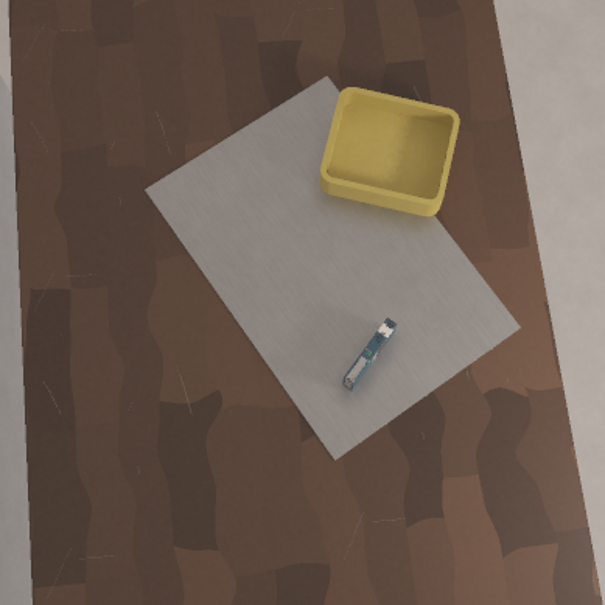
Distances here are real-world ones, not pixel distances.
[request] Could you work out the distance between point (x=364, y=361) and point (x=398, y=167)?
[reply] 0.227 meters
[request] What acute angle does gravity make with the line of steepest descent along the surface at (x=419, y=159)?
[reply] 90°
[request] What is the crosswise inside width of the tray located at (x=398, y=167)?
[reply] 0.101 meters
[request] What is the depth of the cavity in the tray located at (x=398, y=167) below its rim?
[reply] 0.029 meters
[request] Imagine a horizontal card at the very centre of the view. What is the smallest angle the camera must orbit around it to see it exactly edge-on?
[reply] 75°
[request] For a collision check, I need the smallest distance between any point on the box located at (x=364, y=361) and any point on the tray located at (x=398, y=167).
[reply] 0.129 meters
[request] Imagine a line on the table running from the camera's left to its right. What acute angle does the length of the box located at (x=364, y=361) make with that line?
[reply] 54°
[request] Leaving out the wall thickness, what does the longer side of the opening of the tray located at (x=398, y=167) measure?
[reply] 0.120 meters
